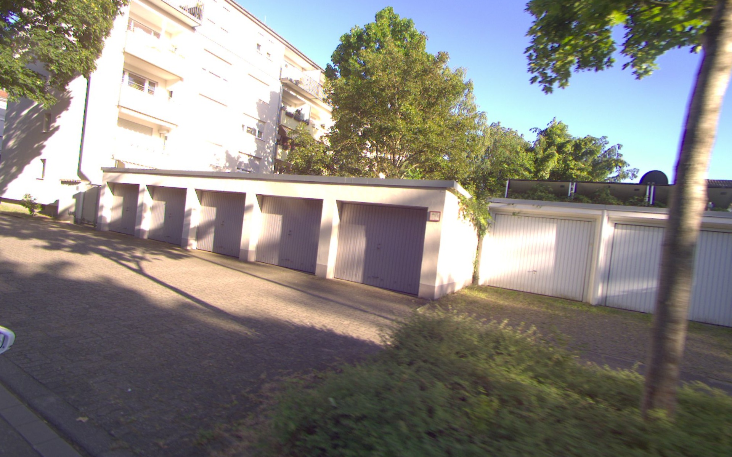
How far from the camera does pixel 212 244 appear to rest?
12132 millimetres

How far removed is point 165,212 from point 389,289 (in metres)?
9.29

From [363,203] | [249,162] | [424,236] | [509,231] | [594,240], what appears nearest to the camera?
[424,236]

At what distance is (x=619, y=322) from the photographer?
314 inches

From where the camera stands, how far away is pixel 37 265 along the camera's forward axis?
7311 mm

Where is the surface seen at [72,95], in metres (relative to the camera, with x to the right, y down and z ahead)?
(-16.68, -7.80, 21.26)

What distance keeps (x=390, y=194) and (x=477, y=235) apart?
12.0 feet

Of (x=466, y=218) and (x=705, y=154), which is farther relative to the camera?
(x=466, y=218)

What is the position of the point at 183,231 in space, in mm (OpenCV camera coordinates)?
(-6090, -237, 12441)

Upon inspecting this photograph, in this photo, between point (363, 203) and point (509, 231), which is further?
point (509, 231)

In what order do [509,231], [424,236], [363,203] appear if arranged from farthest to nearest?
[509,231] → [363,203] → [424,236]

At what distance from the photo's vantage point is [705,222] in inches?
83.6

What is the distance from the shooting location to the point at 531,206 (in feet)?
34.4

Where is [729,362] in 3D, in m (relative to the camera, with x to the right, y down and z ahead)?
(5.60, 1.85, 5.82)

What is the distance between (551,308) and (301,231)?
21.4 ft

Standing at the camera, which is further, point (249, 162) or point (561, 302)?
point (249, 162)

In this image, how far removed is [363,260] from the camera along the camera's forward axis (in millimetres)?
9245

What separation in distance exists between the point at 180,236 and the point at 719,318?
1537 cm

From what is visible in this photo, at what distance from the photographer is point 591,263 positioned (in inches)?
390

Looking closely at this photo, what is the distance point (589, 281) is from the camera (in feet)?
32.5

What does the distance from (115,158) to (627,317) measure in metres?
23.0

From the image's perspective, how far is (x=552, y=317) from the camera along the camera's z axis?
7.73 m

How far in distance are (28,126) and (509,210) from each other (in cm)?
2920
